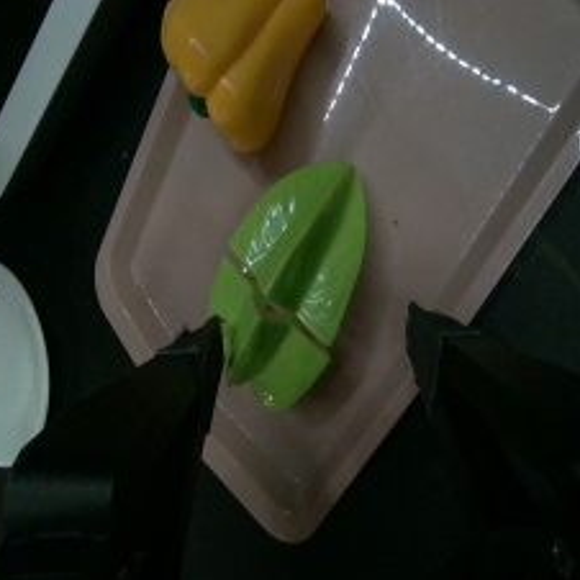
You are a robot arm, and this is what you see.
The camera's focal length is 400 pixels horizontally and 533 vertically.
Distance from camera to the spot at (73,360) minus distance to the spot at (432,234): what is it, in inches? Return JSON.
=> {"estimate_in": 3.3}
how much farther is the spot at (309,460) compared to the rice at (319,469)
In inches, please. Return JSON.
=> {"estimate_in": null}
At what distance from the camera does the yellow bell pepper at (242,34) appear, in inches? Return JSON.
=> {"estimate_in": 5.3}
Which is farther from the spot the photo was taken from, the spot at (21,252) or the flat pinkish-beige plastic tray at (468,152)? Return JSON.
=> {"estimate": "spot at (21,252)"}
